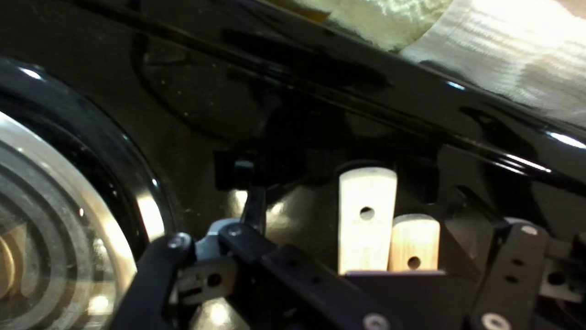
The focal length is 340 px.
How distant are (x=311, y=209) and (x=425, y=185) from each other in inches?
2.31

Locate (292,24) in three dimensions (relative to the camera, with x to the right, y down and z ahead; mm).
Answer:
(-1, -58, 138)

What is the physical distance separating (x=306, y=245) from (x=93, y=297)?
10.7cm

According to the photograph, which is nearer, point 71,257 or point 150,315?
point 150,315

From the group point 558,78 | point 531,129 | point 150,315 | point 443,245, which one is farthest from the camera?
point 558,78

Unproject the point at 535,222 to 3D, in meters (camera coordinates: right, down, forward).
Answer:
(0.129, 0.030, 0.180)

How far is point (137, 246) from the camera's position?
0.16 metres

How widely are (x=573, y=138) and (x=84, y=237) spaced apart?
0.24 metres

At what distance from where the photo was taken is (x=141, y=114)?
0.15 metres

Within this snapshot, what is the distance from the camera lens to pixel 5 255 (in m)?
0.15

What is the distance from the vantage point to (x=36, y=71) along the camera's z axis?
0.14 meters

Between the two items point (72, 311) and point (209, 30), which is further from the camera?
point (72, 311)

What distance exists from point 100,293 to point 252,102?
11.8 centimetres

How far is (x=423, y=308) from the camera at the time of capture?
3.31 inches

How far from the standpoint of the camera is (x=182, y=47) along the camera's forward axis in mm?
142

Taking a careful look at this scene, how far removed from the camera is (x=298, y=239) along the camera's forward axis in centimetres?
17.6

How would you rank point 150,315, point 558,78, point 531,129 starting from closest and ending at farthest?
point 150,315 → point 531,129 → point 558,78

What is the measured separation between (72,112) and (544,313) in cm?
27.4

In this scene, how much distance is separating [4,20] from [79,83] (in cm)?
3.4

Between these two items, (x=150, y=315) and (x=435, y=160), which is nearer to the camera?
(x=150, y=315)

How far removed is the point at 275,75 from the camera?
147 millimetres

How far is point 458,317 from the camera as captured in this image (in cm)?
8.1

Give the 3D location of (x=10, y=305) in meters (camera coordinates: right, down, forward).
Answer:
(-0.137, 0.067, 0.162)
